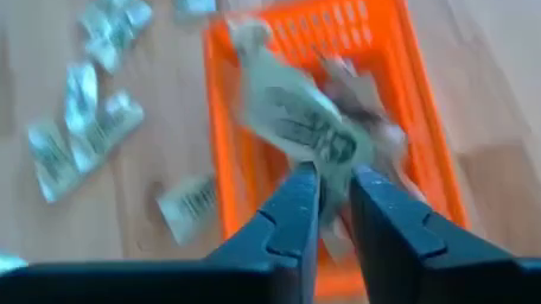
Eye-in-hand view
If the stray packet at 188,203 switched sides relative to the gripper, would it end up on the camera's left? no
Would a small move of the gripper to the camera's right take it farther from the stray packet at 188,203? yes
